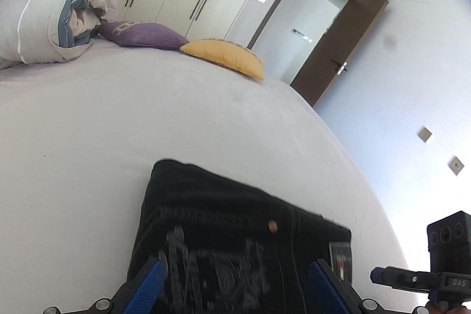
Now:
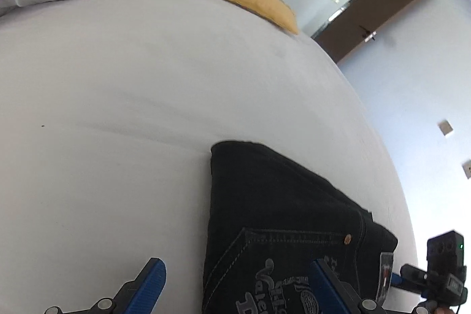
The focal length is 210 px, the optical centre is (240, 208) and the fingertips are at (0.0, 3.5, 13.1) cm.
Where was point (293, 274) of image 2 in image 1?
[208, 246]
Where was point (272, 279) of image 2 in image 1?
[187, 248]
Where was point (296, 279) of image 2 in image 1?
[211, 252]
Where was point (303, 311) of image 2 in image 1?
[217, 282]
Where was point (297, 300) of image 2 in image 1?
[212, 272]
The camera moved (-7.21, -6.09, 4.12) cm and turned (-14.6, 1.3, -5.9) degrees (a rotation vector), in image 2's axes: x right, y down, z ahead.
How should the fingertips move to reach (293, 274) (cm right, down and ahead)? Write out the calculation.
Same point in image 1: (208, 246)
Lens distortion: small
With the camera's turn undone = (208, 246) rotated by (14.6, -1.3, 5.9) degrees = (203, 188)
Shift in x = 203 - 293 = -90 px
Pixels from centre = 203 - 240 = -37 px
Depth = (focal length * move right - pixels from centre * move ahead) / shift = (210 * (-7.21) - (-37) * 4.12) / (-90) = (-1514.1 - (-152.44)) / (-90) = -1361.66 / (-90) = 15.1 cm
Right of the camera: about 4.1 cm
Down from the camera: about 5.0 cm
Offset = (right, down, depth) - fingertips = (4.1, 5.0, 15.1) - (0.0, 3.5, 13.1) = (4.1, 1.5, 2.0) cm
Between the fingers? no
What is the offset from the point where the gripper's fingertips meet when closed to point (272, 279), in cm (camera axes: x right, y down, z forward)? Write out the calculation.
Same point in image 1: (187, 248)
Lens distortion: small
With the camera's turn undone = (187, 248) rotated by (14.6, -1.3, 5.9) degrees = (182, 188)
Shift in y = 188 - 279 = -91 px
Pixels from centre = 188 - 208 = -20 px
Depth = (focal length * move down - pixels from centre * move ahead) / shift = (210 * (-6.09) - (-20) * 4.12) / (-91) = (-1278.9 - (-82.4)) / (-91) = -1196.5 / (-91) = 13.1 cm
Right of the camera: about 2.1 cm
Down from the camera: about 4.6 cm
Offset = (right, down, depth) - fingertips = (2.1, 4.6, 13.1) - (0.0, 3.5, 13.1) = (2.1, 1.1, 0.0) cm
Between the fingers? maybe
